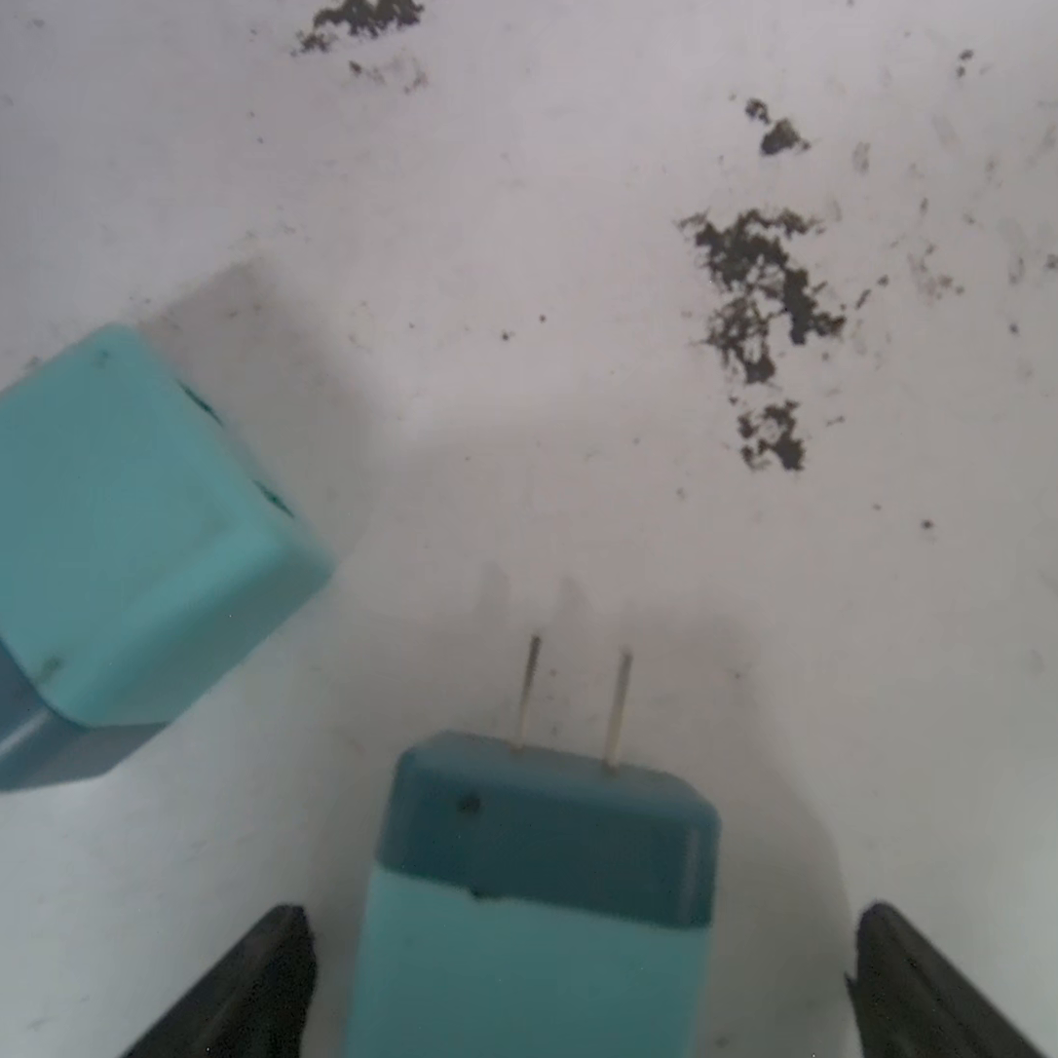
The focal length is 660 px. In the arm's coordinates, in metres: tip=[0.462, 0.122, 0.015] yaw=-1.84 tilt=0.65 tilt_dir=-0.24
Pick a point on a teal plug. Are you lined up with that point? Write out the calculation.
Teal plug: pixel (533, 951)
Spot straight below the gripper: (578, 937)
Offset right in the image ≈ -0.005 m
Offset up in the image ≈ 0.006 m, after correcting for the viewing angle (in raw pixels, the point is below the landing spot)
Image right, in the arm's axes = (cos(yaw), sin(yaw)) = (cos(-1.84), sin(-1.84)) = (-0.266, -0.964)
Image up, in the arm's axes = (-sin(yaw), cos(yaw)) = (0.964, -0.266)
Move = offset right × image right + offset up × image up = -0.005 × (-0.266, -0.964) + 0.006 × (0.964, -0.266) = (0.007, 0.003) m
Goal = tip + move = (0.462, 0.122) + (0.007, 0.003) = (0.469, 0.125) m
Length of the move = √(0.007² + 0.003²) = 0.008 m
Lined up (within 0.02 m)? 0.008 < 0.02, so yes
